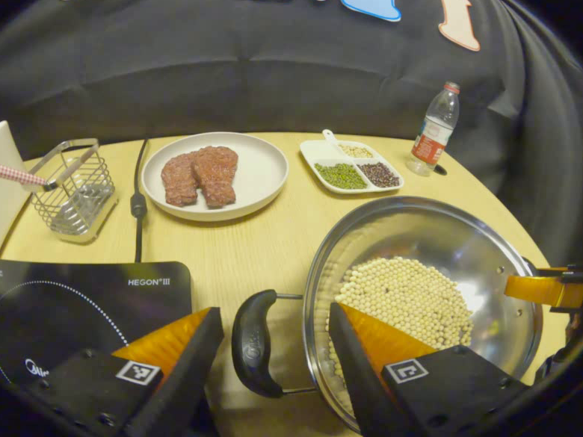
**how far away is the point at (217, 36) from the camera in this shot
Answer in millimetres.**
Maybe 282 millimetres.

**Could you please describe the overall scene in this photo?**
A light wood-coloured table holds a metal pot of pale round beans, a plate with two brown pieces that look like meat, a divided white dish of beans, a wire basket, a plastic bottle and a black cooktop. Gripper fingers with orange pads and square markers reach in from the bottom, and another orange-padded gripper is at the right edge. A dark cloth hangs behind the table.

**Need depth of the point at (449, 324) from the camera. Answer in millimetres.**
188 millimetres from the camera.

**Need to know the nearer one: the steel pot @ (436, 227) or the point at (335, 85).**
Closer: the steel pot @ (436, 227)

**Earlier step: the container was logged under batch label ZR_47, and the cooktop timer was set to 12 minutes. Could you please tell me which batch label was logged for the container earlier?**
The container was logged under batch label ZR_47.

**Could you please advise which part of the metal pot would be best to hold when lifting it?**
Its black side handles, keeping it level.

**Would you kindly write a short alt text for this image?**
Gripper fingers reach over a table set with a pot of beans, a plate of food and a cooktop.

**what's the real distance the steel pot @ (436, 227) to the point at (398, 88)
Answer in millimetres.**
415 millimetres or so.

